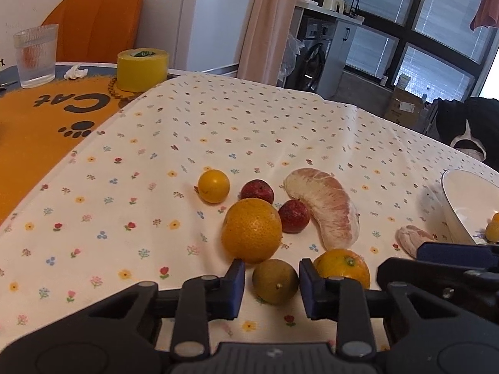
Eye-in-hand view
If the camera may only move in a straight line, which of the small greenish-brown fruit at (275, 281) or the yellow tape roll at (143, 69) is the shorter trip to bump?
the small greenish-brown fruit
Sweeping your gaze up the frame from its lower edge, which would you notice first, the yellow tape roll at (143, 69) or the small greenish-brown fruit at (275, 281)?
the small greenish-brown fruit
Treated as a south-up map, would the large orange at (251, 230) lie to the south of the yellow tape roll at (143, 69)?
no
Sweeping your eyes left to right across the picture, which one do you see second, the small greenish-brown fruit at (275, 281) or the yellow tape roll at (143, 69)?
the small greenish-brown fruit
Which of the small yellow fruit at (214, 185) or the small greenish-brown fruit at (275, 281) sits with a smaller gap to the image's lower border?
the small greenish-brown fruit
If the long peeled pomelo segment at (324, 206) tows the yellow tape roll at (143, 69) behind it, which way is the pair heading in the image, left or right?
right
